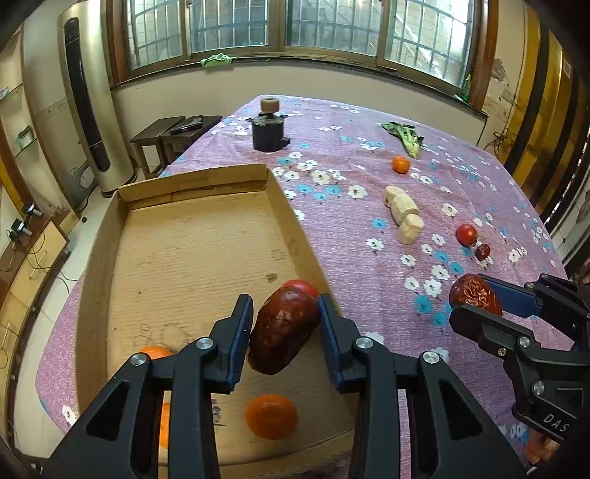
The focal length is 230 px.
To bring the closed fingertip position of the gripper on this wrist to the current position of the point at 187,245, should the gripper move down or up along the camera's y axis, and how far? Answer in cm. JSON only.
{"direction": "up", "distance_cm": 3.1}

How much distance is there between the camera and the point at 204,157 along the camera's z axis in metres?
0.35

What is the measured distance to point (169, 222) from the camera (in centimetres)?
24.4

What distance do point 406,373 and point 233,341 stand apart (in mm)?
67

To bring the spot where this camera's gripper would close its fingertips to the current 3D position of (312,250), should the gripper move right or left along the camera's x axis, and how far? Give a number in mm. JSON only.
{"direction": "right", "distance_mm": 24}

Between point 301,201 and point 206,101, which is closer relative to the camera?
point 301,201

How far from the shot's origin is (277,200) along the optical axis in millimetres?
260

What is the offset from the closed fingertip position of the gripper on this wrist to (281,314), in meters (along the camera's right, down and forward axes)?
(-0.001, -0.002, -0.031)

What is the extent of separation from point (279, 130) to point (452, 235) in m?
0.32

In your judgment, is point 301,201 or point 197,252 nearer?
point 197,252

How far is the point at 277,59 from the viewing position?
1.00 metres

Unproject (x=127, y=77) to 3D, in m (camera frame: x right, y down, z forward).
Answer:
(-1.278, -1.343, 1.148)

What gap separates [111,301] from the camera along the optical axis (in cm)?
16.9

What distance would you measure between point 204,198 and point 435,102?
143.7 centimetres

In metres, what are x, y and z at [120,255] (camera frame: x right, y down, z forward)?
(-0.181, 0.016, 0.204)

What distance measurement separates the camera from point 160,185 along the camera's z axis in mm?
246

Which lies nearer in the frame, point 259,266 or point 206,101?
point 259,266

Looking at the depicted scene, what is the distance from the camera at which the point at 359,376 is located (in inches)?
2.58

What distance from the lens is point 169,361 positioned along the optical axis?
71mm

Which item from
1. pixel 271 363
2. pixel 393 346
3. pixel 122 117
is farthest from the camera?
pixel 122 117

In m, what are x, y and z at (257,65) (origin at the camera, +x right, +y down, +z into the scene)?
(-0.151, -1.039, 1.038)

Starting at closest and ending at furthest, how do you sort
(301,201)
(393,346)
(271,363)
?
1. (271,363)
2. (393,346)
3. (301,201)

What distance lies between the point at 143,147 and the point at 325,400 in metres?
1.82

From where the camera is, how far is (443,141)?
511 mm

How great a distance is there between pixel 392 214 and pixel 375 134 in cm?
29.3

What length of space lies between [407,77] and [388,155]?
107.2cm

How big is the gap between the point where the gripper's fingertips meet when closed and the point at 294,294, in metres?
0.03
